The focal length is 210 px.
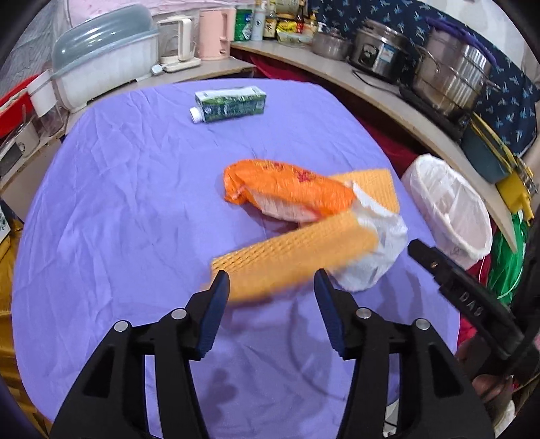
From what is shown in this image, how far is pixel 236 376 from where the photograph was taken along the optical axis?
13.8cm

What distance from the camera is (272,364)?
5.85 inches

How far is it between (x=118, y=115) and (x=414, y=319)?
61.4 centimetres

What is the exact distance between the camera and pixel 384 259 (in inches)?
7.59

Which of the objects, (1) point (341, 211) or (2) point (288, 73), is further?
(2) point (288, 73)

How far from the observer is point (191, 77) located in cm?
51.5

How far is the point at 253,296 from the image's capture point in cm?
14.8

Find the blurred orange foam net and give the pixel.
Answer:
[297,251]

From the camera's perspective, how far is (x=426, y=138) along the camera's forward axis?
1.293ft

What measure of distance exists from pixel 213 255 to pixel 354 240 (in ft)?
0.42

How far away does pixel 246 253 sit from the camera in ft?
0.53

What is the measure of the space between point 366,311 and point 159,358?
0.261ft

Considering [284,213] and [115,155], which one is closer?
[284,213]

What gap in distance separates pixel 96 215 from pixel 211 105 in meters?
0.23

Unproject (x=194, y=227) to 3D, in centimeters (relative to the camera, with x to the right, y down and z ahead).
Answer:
(-7.9, 0.8, 20.7)

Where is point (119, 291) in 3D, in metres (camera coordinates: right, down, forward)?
(-0.148, 0.071, 0.155)

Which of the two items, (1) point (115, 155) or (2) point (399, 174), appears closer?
(1) point (115, 155)

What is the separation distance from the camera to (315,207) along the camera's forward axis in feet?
0.65
